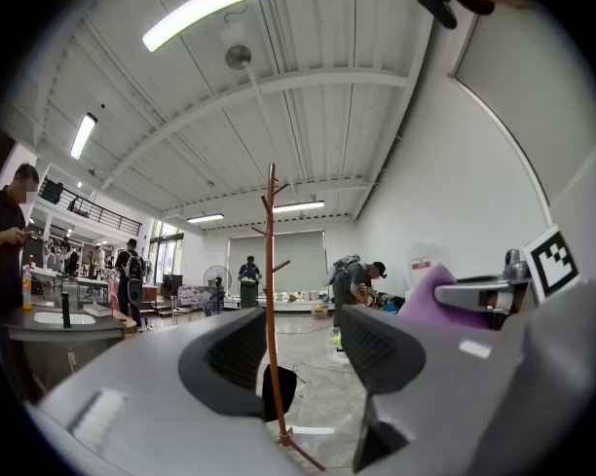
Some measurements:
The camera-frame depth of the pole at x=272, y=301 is 1.9 feet.
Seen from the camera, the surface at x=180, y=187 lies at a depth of 8.2 feet.
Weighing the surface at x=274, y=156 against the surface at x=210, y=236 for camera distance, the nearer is the surface at x=274, y=156.
